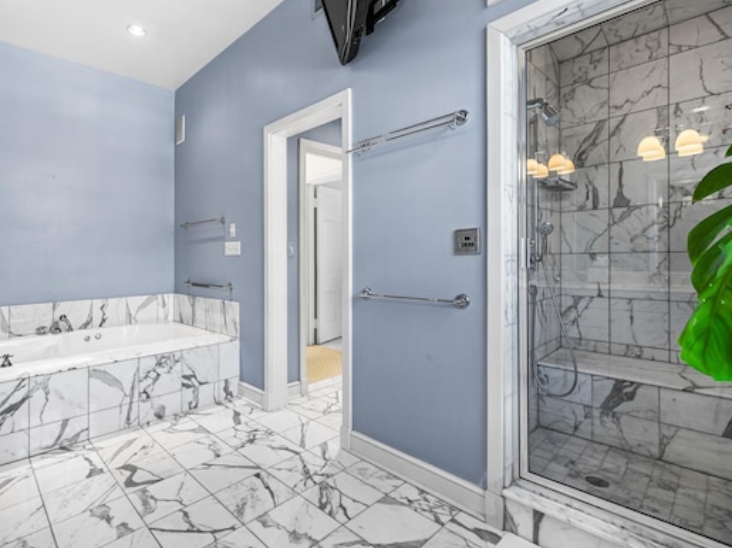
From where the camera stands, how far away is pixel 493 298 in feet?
5.15

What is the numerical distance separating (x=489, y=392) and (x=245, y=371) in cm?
193

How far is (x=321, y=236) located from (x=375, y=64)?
2.86 metres

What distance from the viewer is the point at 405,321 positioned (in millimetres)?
1878

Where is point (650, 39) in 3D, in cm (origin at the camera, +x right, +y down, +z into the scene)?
(142, -119, 206)

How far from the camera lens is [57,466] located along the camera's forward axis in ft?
6.23

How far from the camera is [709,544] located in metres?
1.30

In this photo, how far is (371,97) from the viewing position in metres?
1.98

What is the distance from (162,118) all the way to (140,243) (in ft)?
3.95

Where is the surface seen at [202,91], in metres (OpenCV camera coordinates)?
(-1.41, -1.57, 3.18)

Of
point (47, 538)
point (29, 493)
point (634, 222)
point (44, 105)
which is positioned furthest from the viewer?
point (44, 105)

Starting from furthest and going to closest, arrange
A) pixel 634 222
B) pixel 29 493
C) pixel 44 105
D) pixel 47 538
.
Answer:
pixel 44 105 > pixel 634 222 > pixel 29 493 > pixel 47 538

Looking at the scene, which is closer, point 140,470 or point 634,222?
point 140,470

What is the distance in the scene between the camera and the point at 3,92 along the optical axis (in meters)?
2.62

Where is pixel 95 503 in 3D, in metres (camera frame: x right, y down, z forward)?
(-1.19, 1.00, 1.62)

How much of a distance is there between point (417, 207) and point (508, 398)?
0.89 m

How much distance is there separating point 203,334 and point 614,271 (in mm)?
2820

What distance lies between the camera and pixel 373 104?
77.7 inches

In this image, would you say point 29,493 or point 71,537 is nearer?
point 71,537

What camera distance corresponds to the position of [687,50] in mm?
2061

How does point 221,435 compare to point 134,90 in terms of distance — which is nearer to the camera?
point 221,435

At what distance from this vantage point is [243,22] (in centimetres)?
261

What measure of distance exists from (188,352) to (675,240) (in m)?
2.94
